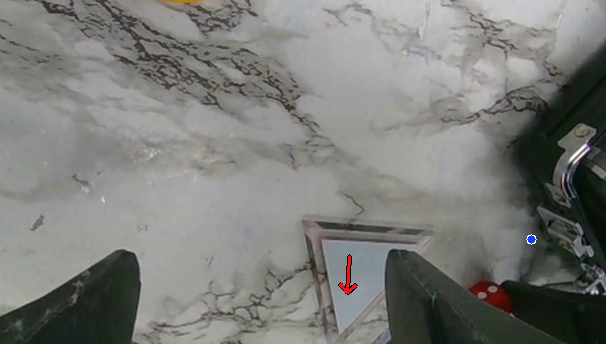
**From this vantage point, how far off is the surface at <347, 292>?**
Relative to the camera, the surface at <347, 292> sits at a depth of 10.5 inches.

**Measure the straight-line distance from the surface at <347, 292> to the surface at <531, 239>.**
A straight line from the surface at <347, 292> to the surface at <531, 239> would be 4.6 inches long.

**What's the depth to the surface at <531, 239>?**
The surface at <531, 239> sits 12.5 inches from the camera.

